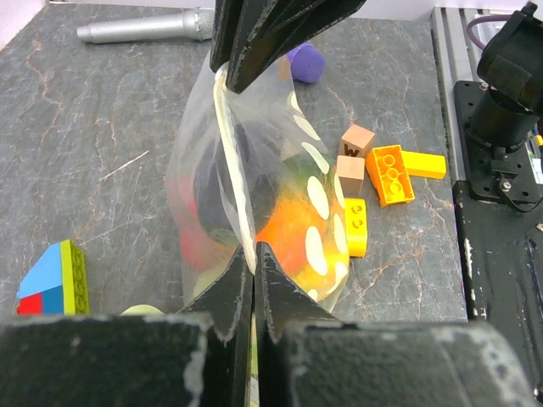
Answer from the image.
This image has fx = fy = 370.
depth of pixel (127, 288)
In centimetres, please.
35.9 cm.
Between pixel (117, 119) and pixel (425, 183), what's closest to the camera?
Pixel (425, 183).
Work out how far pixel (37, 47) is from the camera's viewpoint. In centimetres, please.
59.9 cm.
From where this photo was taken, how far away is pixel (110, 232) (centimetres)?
39.5 cm.
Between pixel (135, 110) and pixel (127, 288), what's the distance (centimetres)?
26.4 cm.
